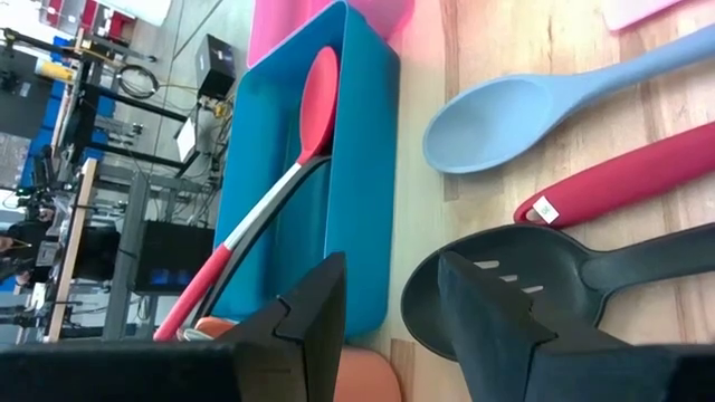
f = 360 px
Question: If a left-to-right scan line sweeps across the photo, does it pass the gripper before or after the red handle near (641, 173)?
Answer: Before

Question: Which side of the gripper, from the camera's view, would a correct description put the red handle on, right or left?
Answer: Right

